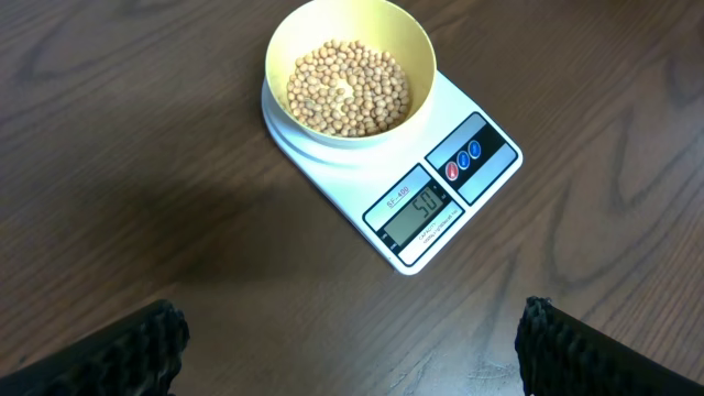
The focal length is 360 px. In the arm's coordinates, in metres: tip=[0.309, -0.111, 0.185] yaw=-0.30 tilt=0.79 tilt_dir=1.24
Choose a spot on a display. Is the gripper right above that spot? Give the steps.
Display: pixel (421, 208)
Spot straight below the gripper: (345, 323)
Error right in the image ≈ 0.059 m
Error up in the image ≈ 0.087 m
Image right, in the arm's axes = (cos(yaw), sin(yaw)) = (cos(-0.30), sin(-0.30)) = (0.955, -0.296)
Image up, in the arm's axes = (-sin(yaw), cos(yaw)) = (0.296, 0.955)
Move = error right * image right + error up * image up = 0.059 * (0.955, -0.296) + 0.087 * (0.296, 0.955) = (0.082, 0.066) m
Goal = tip + move = (0.309, -0.111) + (0.082, 0.066) = (0.391, -0.045) m
Length of the move = sqrt(0.082^2 + 0.066^2) = 0.105 m
Lined up (within 0.02 m)? 0.105 >= 0.02, so no
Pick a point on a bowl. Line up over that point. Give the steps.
Bowl: pixel (372, 21)
Spot straight below the gripper: (345, 323)
Error right in the image ≈ 0.018 m
Error up in the image ≈ 0.231 m
Image right, in the arm's axes = (cos(yaw), sin(yaw)) = (cos(-0.30), sin(-0.30)) = (0.955, -0.296)
Image up, in the arm's axes = (-sin(yaw), cos(yaw)) = (0.296, 0.955)
Move = error right * image right + error up * image up = 0.018 * (0.955, -0.296) + 0.231 * (0.296, 0.955) = (0.086, 0.215) m
Goal = tip + move = (0.309, -0.111) + (0.086, 0.215) = (0.395, 0.104) m
Length of the move = sqrt(0.086^2 + 0.215^2) = 0.232 m
Already lined up (within 0.02 m)? 0.232 >= 0.02, so no
